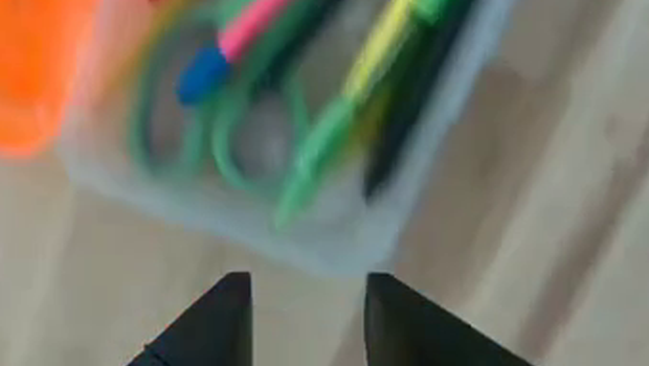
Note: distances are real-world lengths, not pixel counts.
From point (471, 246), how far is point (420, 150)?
0.048m

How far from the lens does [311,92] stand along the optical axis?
0.248 m

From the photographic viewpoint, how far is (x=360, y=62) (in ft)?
0.803

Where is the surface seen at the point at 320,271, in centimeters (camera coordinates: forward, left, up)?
(27.5, 0.2, -3.9)

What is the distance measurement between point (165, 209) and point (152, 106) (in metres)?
0.048

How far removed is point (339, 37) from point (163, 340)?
18.8 centimetres

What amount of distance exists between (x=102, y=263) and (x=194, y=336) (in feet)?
0.696

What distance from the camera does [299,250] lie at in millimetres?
272

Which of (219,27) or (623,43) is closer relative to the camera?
(219,27)

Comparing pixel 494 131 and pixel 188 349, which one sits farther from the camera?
pixel 494 131

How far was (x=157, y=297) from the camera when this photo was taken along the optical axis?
27.6cm

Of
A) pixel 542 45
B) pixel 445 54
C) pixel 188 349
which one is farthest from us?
pixel 542 45

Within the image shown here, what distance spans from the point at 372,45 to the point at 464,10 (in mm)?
35

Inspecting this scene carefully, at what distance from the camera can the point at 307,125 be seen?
0.249m

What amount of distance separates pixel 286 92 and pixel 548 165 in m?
0.114

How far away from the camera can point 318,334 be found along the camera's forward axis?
0.925ft

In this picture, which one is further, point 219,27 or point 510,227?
point 510,227

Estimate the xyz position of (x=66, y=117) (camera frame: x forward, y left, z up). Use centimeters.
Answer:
(22.1, 9.6, 2.4)

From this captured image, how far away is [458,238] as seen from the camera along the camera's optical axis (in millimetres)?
274

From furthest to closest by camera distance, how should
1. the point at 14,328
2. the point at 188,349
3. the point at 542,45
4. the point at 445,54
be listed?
the point at 14,328, the point at 542,45, the point at 445,54, the point at 188,349

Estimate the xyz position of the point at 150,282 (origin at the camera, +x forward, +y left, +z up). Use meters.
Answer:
(0.274, 0.079, -0.045)

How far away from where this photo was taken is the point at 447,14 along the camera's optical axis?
0.231m

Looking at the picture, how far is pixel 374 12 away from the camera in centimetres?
24.3
